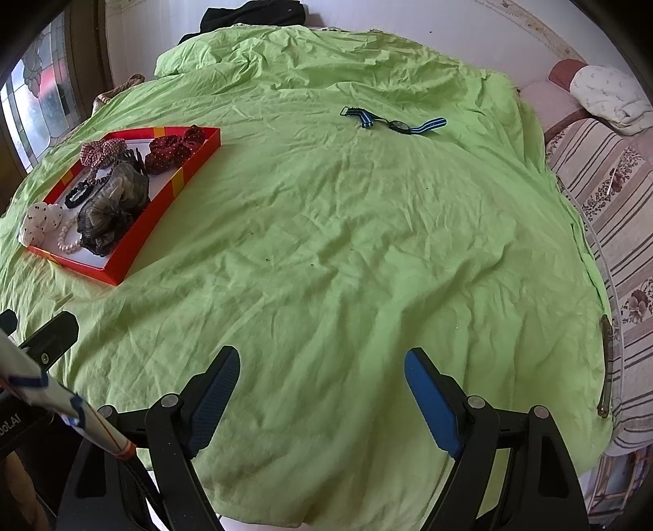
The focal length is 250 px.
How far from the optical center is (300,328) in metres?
0.19

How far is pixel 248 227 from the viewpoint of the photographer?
236 mm

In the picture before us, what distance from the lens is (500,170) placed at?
14.67 inches

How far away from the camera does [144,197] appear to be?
187 mm

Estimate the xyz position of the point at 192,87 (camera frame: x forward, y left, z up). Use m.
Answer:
(0.400, 0.308, 0.461)

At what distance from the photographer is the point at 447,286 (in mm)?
212

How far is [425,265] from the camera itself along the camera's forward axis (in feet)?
0.76

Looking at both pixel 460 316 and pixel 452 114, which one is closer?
pixel 460 316

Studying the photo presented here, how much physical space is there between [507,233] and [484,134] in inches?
10.77

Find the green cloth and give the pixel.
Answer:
(347, 244)

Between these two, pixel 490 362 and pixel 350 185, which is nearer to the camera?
pixel 490 362

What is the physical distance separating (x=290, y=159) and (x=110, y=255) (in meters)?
0.25

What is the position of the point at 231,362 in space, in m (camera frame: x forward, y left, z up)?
(0.101, 0.040, -0.036)

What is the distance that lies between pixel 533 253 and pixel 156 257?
0.48 meters

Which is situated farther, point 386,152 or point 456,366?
point 386,152

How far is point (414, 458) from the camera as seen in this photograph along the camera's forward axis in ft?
0.46

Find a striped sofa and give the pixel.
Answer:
(612,196)

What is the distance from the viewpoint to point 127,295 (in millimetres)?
166

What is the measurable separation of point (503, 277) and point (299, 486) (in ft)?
0.98
